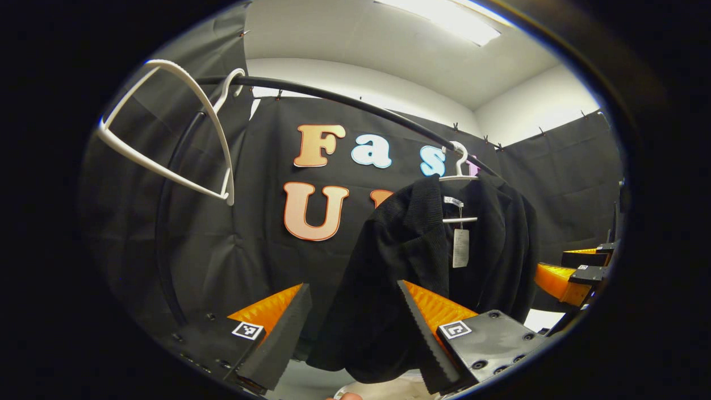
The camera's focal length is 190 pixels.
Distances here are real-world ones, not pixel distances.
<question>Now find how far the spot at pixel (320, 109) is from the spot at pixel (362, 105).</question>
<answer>The Euclidean distance from the spot at pixel (362, 105) to the spot at pixel (320, 109) measures 958 mm.</answer>
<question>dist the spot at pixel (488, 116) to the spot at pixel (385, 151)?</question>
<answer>The real-world distance between the spot at pixel (488, 116) and the spot at pixel (385, 151) is approximately 2358 mm.</answer>
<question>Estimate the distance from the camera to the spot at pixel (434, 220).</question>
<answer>In camera coordinates, the spot at pixel (434, 220) has a depth of 312 mm.</answer>
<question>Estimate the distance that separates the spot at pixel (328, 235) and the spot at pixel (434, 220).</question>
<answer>The spot at pixel (328, 235) and the spot at pixel (434, 220) sit about 675 mm from each other.</answer>
